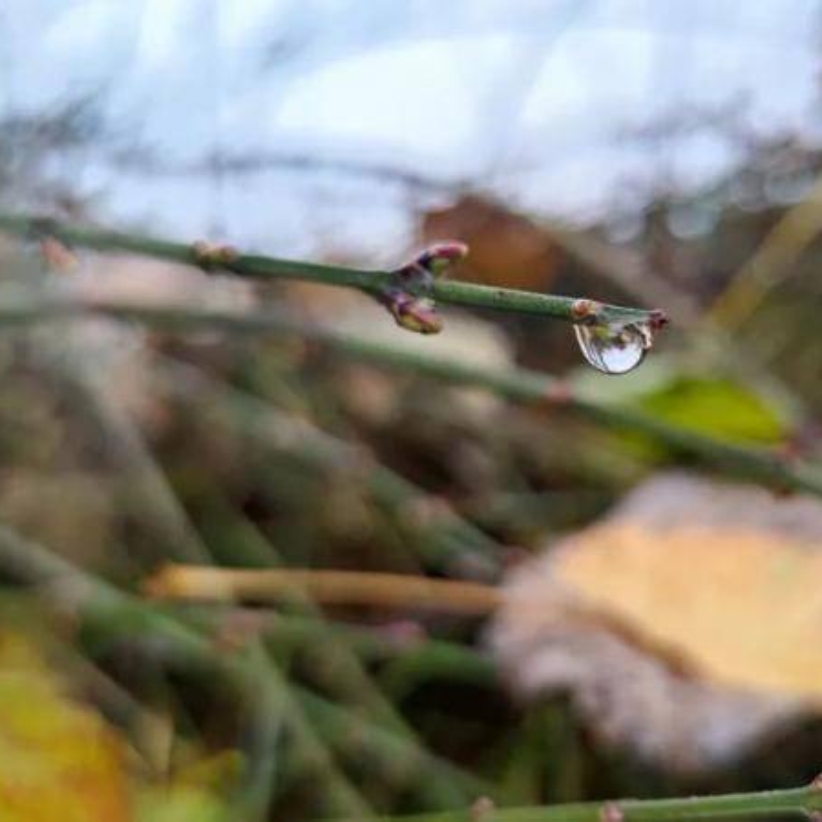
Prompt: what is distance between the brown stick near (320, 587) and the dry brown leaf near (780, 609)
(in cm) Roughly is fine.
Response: Around 4 cm, point to point.

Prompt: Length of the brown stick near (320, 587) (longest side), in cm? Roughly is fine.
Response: Around 3 cm, longest side.

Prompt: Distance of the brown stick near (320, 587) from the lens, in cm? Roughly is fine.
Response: Looks like 18 cm.

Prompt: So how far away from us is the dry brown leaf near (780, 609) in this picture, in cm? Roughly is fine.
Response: The camera is 17 cm from the dry brown leaf near (780, 609).

